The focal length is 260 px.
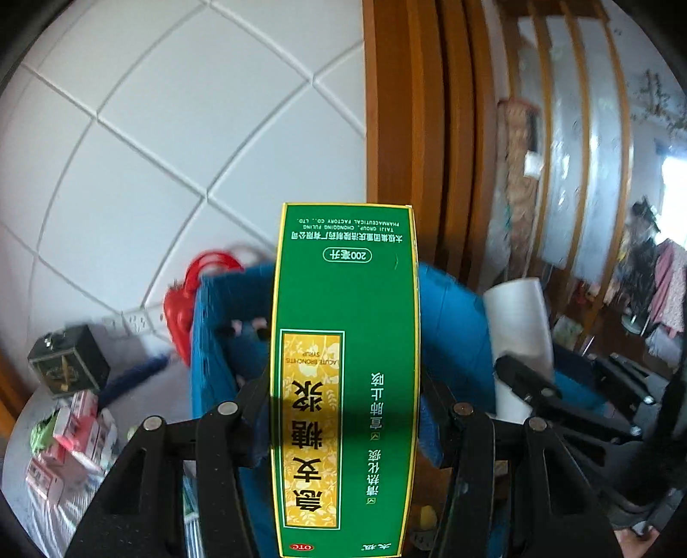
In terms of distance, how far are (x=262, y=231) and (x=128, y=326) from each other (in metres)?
0.50

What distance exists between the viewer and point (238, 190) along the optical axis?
0.60 m

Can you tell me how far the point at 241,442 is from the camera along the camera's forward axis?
0.220ft

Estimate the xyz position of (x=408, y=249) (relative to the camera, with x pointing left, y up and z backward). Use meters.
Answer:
(-0.026, 0.016, -0.101)

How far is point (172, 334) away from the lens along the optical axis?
54.4cm

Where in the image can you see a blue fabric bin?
[455,326]

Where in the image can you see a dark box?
(69, 360)

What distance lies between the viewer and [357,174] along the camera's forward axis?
2.345 feet

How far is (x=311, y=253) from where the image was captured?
9.9 cm

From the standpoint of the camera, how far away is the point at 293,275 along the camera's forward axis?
9.7cm

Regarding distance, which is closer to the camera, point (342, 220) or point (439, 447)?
point (439, 447)

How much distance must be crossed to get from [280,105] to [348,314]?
2.212 ft

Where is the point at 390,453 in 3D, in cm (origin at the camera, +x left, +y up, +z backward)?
(-1.8, -6.0, -8.3)

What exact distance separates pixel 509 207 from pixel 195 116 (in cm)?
106.9

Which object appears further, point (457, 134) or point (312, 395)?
point (457, 134)

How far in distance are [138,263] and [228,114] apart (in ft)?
1.48

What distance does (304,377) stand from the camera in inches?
3.49

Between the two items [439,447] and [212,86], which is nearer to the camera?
[439,447]

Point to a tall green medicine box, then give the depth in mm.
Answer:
(343, 377), 89 mm

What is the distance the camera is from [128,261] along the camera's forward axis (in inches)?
20.85
